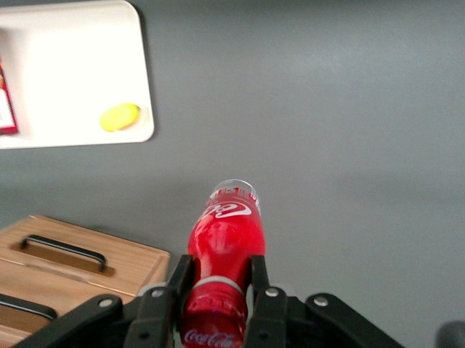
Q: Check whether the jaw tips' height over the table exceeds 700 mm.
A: Nope.
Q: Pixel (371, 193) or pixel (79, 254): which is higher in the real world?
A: It's pixel (79, 254).
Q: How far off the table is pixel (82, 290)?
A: It's 158 mm up.
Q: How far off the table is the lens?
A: It's 578 mm up.
